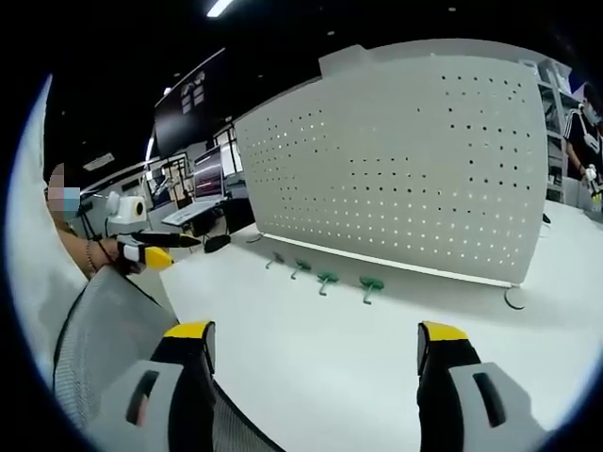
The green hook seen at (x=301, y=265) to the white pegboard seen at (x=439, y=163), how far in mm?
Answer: approx. 329 mm
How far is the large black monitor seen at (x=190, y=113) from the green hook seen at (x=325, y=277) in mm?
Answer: approx. 871 mm
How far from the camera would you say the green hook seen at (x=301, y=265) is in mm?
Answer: approx. 423 mm
